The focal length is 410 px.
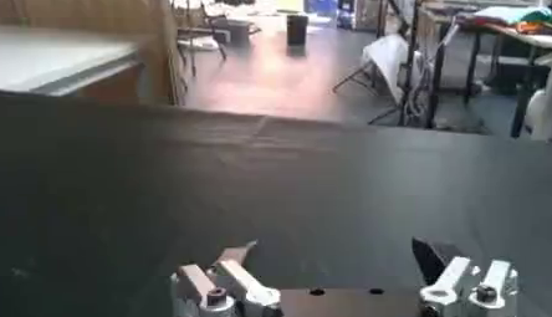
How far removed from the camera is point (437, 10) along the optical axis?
2.409 m

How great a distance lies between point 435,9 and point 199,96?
202.3 cm

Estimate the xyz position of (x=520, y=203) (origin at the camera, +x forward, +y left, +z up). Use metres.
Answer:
(0.410, -0.263, -0.048)

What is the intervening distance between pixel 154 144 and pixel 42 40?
90.0 cm

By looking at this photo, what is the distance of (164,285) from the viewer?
1.052 ft

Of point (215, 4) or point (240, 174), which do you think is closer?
point (240, 174)

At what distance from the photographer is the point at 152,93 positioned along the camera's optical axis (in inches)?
51.44

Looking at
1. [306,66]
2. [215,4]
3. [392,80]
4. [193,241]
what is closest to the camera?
[193,241]

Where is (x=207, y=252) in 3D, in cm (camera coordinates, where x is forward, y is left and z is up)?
(35.2, 5.7, -8.0)

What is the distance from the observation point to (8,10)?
148.5 cm

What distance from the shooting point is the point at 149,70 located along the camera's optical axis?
126.1 centimetres

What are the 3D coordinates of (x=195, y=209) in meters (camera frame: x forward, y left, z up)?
(0.412, 0.078, -0.050)

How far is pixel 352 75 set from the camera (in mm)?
3952

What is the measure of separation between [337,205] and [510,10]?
1.866 meters

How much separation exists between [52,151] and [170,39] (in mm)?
669

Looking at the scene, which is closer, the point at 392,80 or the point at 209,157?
the point at 209,157

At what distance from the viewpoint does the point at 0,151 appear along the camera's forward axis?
1.767ft

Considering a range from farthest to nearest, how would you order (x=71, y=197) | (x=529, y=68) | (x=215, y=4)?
(x=215, y=4), (x=529, y=68), (x=71, y=197)

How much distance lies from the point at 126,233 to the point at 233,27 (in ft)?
18.124

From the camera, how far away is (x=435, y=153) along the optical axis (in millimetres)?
519

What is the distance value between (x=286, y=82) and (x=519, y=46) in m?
2.272

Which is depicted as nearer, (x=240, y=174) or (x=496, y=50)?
(x=240, y=174)

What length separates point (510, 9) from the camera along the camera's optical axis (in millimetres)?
1802
